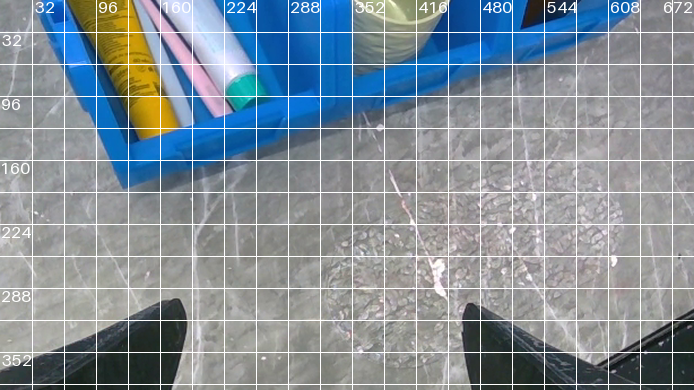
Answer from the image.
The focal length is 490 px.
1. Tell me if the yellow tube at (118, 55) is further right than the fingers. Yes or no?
No
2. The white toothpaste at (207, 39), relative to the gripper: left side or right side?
left
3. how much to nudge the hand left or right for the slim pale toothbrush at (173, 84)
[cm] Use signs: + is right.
-12
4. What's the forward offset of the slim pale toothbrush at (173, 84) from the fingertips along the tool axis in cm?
24
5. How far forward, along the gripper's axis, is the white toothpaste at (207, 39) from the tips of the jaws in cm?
26
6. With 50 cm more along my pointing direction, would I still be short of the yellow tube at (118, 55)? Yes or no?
No
